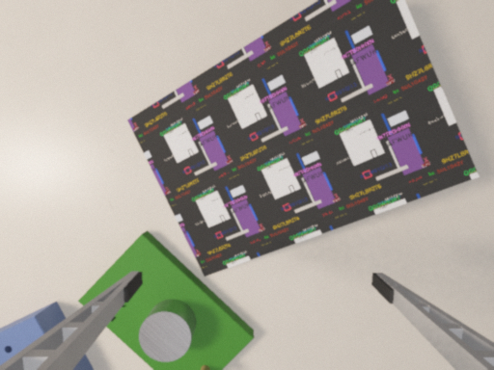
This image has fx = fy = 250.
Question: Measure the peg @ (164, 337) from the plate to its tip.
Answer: 1.7 cm

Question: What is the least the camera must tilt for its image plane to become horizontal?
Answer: 3 degrees

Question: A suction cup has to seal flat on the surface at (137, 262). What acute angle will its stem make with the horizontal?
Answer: 90 degrees

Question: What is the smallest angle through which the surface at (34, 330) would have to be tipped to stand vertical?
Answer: 89 degrees

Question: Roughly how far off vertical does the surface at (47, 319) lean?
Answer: 0 degrees

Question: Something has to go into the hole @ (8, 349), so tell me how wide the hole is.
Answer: 0.6 cm

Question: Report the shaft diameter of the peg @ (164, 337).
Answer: 3.6 cm

